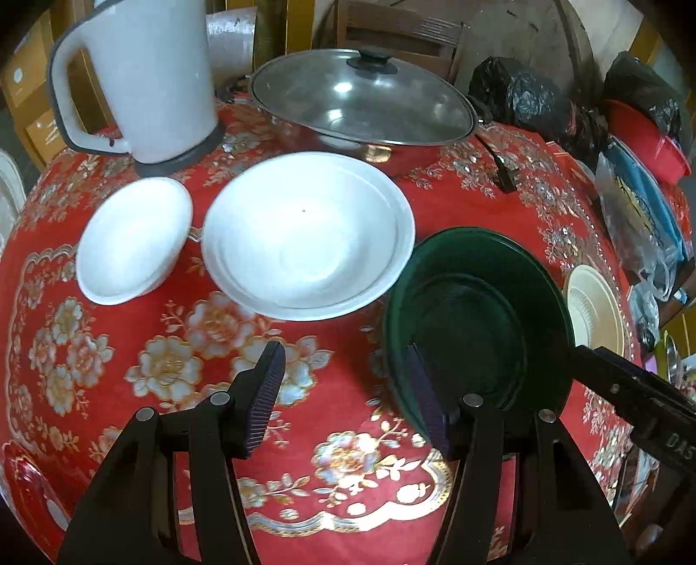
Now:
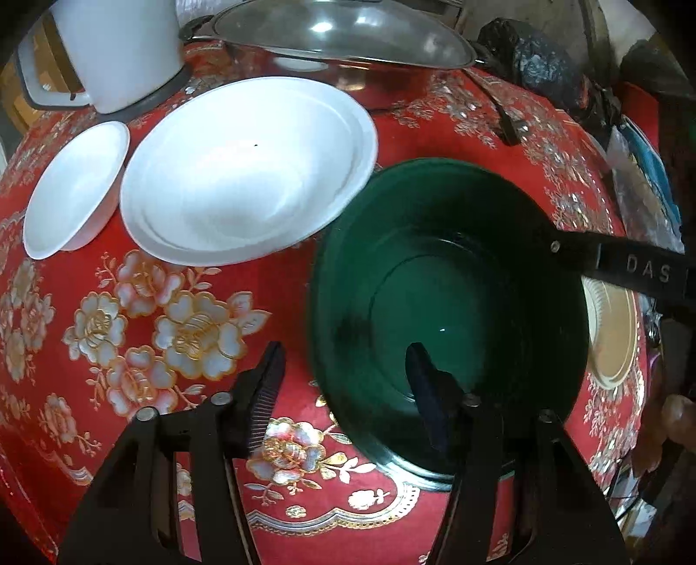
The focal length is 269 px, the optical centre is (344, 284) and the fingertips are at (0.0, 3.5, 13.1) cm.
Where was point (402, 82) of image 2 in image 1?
[419, 154]
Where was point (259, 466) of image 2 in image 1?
[326, 473]
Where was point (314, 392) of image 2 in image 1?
[370, 409]
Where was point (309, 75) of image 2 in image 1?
[346, 152]
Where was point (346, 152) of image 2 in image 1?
[388, 224]
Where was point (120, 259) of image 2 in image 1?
[189, 307]
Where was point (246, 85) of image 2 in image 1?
[299, 159]
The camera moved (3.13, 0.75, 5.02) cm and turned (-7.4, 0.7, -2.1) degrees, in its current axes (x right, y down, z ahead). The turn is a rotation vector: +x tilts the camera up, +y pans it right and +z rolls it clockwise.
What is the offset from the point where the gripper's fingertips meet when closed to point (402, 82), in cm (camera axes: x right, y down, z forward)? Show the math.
Match in image 1: (419, 154)
Lens distortion: too large to triangulate
Depth by eye: about 15.8 cm
Right of the camera: about 4.3 cm
Down from the camera: about -15.3 cm
Offset = (right, down, depth) - fingertips = (4.3, -15.3, 15.8) - (0.0, 3.5, 13.1) = (4.3, -18.8, 2.7) cm
Would the fingertips close on that exact spot? no
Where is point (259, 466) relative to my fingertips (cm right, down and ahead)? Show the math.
Match in image 1: (326, 473)
Lens distortion: too large to triangulate
Depth by eye: about 12.6 cm
Right of the camera: about -5.0 cm
Down from the camera: about 10.8 cm
Offset = (right, down, depth) - fingertips = (-5.0, 10.8, 12.6) - (0.0, 3.5, 13.1) = (-5.0, 7.3, -0.5) cm
Would the fingertips close on that exact spot? no
